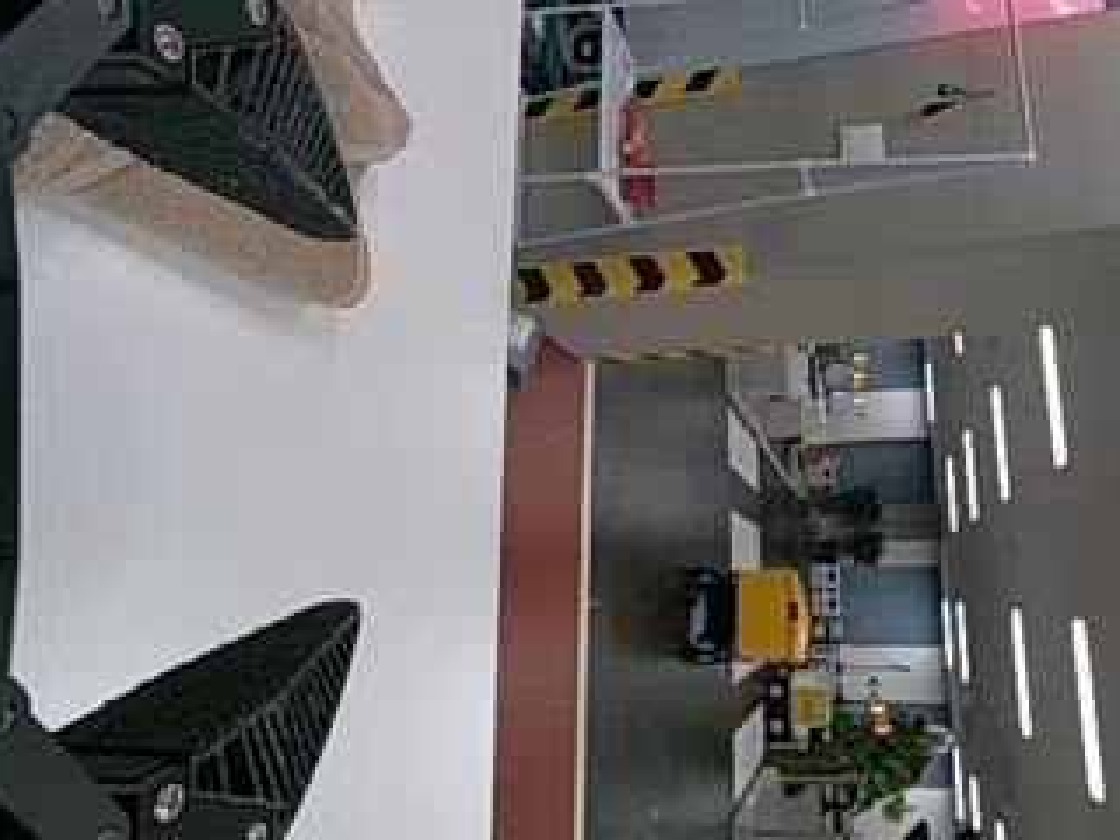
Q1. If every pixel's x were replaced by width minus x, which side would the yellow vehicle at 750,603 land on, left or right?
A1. left

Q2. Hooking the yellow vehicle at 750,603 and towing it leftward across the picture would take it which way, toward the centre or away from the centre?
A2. toward the centre

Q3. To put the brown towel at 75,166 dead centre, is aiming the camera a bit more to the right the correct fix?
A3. no

